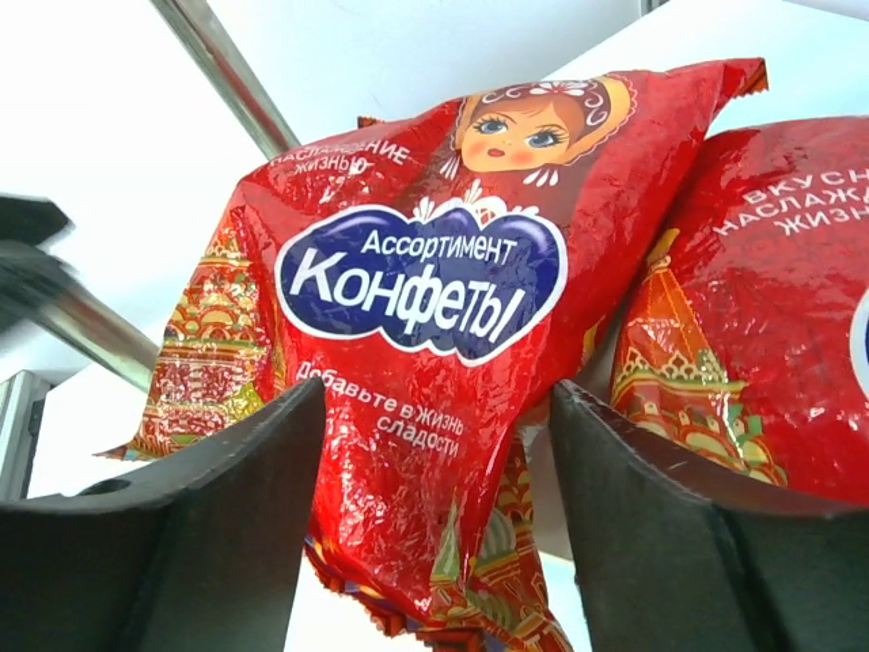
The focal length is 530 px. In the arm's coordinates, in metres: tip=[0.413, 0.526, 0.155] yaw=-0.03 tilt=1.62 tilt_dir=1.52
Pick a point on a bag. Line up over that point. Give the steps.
Bag: pixel (436, 261)
Spot straight below the gripper: (447, 406)
Error right in the picture ≈ 0.000 m
Error up in the picture ≈ 0.053 m
Picture right, in the arm's axes = (cos(yaw), sin(yaw)) = (cos(-0.03), sin(-0.03)) = (1.000, -0.030)
Picture up, in the arm's axes = (-sin(yaw), cos(yaw)) = (0.030, 1.000)
Move = error right · picture right + error up · picture up = 0.000 · (1.000, -0.030) + 0.053 · (0.030, 1.000) = (0.002, 0.053) m
Target = tip + move = (0.413, 0.526) + (0.002, 0.053) = (0.415, 0.579) m
Distance to move = √(0.002² + 0.053²) = 0.053 m
Lined up before moving (within 0.02 m)? 0.053 ≥ 0.02, so no
